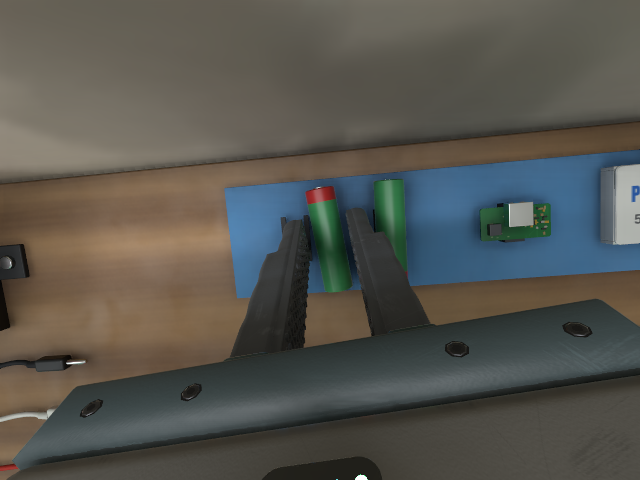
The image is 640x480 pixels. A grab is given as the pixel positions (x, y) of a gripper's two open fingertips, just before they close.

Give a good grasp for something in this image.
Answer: [[508, 258], [510, 183]]

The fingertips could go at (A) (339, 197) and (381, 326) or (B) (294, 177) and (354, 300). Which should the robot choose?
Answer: B

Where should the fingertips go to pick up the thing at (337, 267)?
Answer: [[298, 244], [360, 232]]

